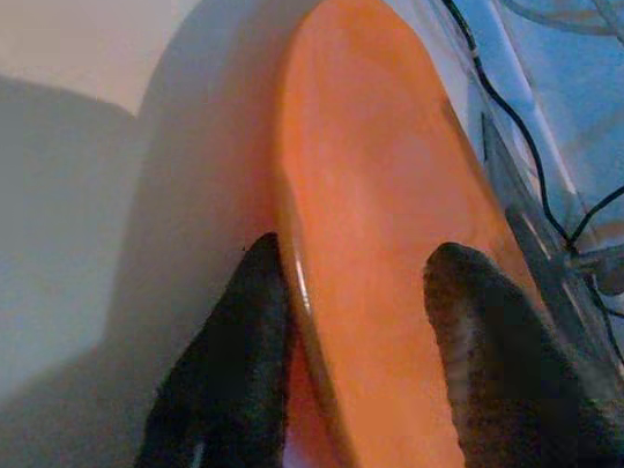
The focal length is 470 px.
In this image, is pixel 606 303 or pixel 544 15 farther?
pixel 606 303

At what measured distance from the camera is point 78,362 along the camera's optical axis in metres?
0.077

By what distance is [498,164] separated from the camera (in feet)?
1.246

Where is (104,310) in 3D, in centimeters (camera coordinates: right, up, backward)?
(-3.6, -1.4, -8.3)

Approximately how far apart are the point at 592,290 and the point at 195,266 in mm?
634

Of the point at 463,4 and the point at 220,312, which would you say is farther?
the point at 463,4

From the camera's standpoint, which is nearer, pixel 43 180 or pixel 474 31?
pixel 43 180

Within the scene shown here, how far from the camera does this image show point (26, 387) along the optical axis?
0.070 m

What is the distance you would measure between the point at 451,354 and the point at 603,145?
469mm

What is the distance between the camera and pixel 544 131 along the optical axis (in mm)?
457

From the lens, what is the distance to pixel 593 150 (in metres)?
0.466

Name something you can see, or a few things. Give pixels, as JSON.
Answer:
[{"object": "plate", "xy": [388, 245]}]

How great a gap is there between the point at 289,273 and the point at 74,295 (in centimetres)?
3.7

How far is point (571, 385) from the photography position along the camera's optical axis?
0.060 metres

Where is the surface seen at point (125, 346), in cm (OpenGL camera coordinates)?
(-3.3, -2.0, -8.3)

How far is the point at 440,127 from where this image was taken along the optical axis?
0.769ft

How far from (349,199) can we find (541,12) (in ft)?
1.140

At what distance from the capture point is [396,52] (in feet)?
0.682
